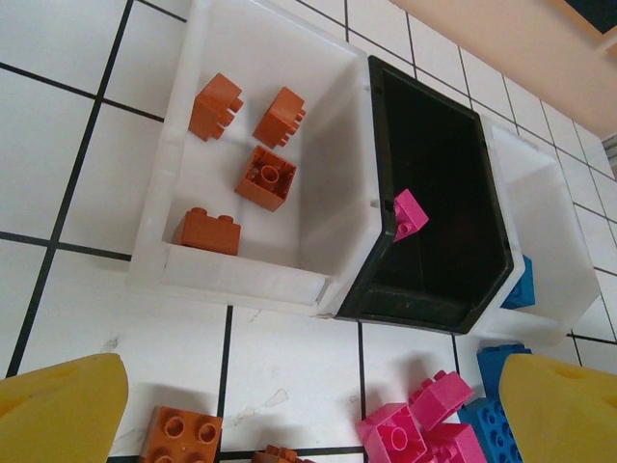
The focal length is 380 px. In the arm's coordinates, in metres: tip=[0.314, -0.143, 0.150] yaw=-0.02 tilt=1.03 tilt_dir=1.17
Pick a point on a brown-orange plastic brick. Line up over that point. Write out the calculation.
Brown-orange plastic brick: at (180, 436)
Going straight down, the gripper lands at: (171, 397)
Gap right in the image ~ 0.002 m
Gap up in the image ~ -0.018 m
Image right, in the arm's axes = (cos(yaw), sin(yaw)) = (cos(-0.02), sin(-0.02)) = (1.000, -0.020)
Image up, in the arm's axes = (-sin(yaw), cos(yaw)) = (0.020, 1.000)
Move = gap right * image right + gap up * image up = 0.002 * (1.000, -0.020) + (-0.018) * (0.020, 1.000) = (0.002, -0.018) m
New position = tip + move = (0.314, -0.143) + (0.002, -0.018) = (0.316, -0.161) m
Length of the move = sqrt(0.002**2 + (-0.018)**2) = 0.018 m
Lined up before moving (within 0.02 m)? 0.018 < 0.02, so yes
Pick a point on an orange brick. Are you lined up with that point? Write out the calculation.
Orange brick: at (204, 231)
Going straight down, the gripper lands at: (171, 397)
Gap right in the image ~ -0.004 m
Gap up in the image ~ 0.082 m
Image right, in the arm's axes = (cos(yaw), sin(yaw)) = (cos(-0.02), sin(-0.02)) = (1.000, -0.020)
Image up, in the arm's axes = (-sin(yaw), cos(yaw)) = (0.020, 1.000)
Move = gap right * image right + gap up * image up = -0.004 * (1.000, -0.020) + 0.082 * (0.020, 1.000) = (-0.002, 0.082) m
New position = tip + move = (0.314, -0.143) + (-0.002, 0.082) = (0.312, -0.061) m
Length of the move = sqrt((-0.002)**2 + 0.082**2) = 0.082 m
Lined up (within 0.02 m)? 0.082 >= 0.02, so no
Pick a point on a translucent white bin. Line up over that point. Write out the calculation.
Translucent white bin: at (303, 253)
Going straight down, the gripper lands at: (171, 397)
Gap right in the image ~ 0.073 m
Gap up in the image ~ 0.095 m
Image right, in the arm's axes = (cos(yaw), sin(yaw)) = (cos(-0.02), sin(-0.02)) = (1.000, -0.020)
Image up, in the arm's axes = (-sin(yaw), cos(yaw)) = (0.020, 1.000)
Move = gap right * image right + gap up * image up = 0.073 * (1.000, -0.020) + 0.095 * (0.020, 1.000) = (0.075, 0.094) m
New position = tip + move = (0.314, -0.143) + (0.075, 0.094) = (0.389, -0.049) m
Length of the move = sqrt(0.075**2 + 0.094**2) = 0.120 m
Lined up before moving (within 0.02 m)? 0.120 >= 0.02, so no
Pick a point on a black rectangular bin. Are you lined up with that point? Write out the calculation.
Black rectangular bin: at (436, 279)
Going straight down, the gripper lands at: (171, 397)
Gap right in the image ~ 0.194 m
Gap up in the image ~ 0.095 m
Image right, in the arm's axes = (cos(yaw), sin(yaw)) = (cos(-0.02), sin(-0.02)) = (1.000, -0.020)
Image up, in the arm's axes = (-sin(yaw), cos(yaw)) = (0.020, 1.000)
Move = gap right * image right + gap up * image up = 0.194 * (1.000, -0.020) + 0.095 * (0.020, 1.000) = (0.196, 0.091) m
New position = tip + move = (0.314, -0.143) + (0.196, 0.091) = (0.510, -0.052) m
Length of the move = sqrt(0.196**2 + 0.091**2) = 0.216 m
Lined up (within 0.02 m)? 0.216 >= 0.02, so no
